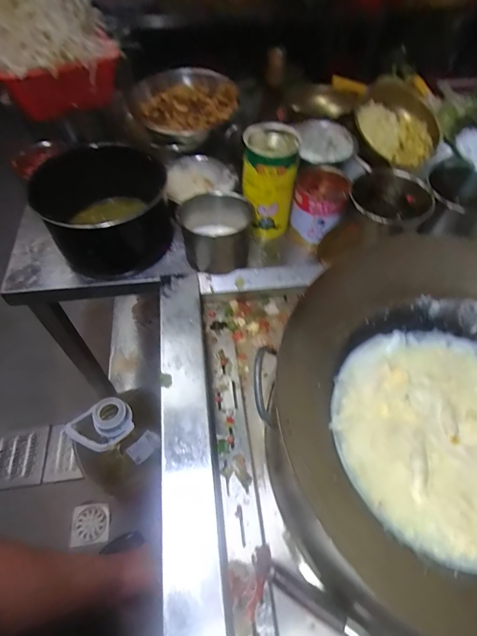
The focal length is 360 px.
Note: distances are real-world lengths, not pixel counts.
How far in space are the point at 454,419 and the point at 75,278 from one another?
0.672 meters

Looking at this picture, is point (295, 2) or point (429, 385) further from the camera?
point (295, 2)

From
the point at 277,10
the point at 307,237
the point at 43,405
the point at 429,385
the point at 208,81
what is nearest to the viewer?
the point at 429,385

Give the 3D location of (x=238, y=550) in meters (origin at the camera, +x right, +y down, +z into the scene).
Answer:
(0.000, 0.304, 0.476)

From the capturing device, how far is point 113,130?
864 mm

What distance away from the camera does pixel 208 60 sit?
1.183 m

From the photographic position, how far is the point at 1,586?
1.152ft

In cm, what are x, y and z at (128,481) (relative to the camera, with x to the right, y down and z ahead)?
(-32.7, 48.8, 108.5)

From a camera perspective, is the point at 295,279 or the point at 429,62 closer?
the point at 295,279

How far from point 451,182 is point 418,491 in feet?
1.806

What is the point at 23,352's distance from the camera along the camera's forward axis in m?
1.816

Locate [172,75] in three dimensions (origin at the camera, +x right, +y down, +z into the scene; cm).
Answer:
(-13.9, -50.8, 76.4)

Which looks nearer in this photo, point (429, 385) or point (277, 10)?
point (429, 385)

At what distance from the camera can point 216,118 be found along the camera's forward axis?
77.4cm

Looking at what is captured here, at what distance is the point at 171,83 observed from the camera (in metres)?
0.781

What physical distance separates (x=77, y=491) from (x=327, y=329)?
107.7 centimetres

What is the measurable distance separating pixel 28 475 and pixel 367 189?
1324 millimetres

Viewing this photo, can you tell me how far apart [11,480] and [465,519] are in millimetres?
1310

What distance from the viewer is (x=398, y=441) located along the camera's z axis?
487 mm

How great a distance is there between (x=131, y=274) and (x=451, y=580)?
0.647m

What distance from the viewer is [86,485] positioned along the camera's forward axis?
1189mm

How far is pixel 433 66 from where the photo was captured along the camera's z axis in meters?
1.604

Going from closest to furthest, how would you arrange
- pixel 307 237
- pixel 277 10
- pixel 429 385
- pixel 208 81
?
pixel 429 385, pixel 307 237, pixel 208 81, pixel 277 10
